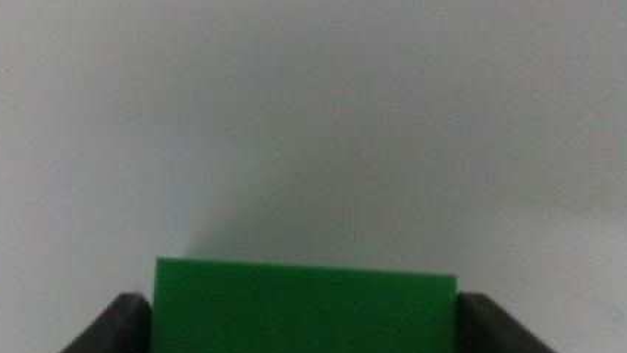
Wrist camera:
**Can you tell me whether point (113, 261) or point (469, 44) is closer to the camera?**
Point (113, 261)

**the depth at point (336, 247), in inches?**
Around 6.3 inches

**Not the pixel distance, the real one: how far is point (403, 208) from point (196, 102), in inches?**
Around 2.2 inches

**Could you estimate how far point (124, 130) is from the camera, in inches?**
Around 6.1 inches

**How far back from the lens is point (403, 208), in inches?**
Around 6.5 inches

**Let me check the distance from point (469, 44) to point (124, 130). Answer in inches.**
Around 3.6 inches

